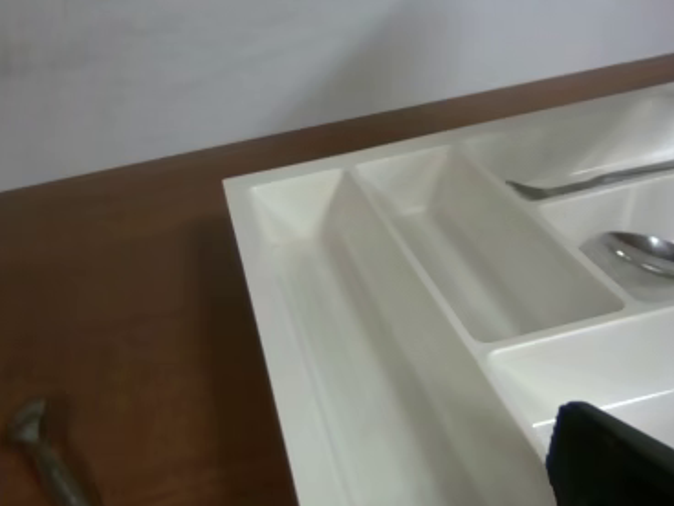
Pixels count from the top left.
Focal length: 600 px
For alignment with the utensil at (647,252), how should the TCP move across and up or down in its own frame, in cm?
Go 23.1 centimetres right and 10.2 centimetres down.
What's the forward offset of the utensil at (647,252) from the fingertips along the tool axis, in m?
0.250 metres or so.
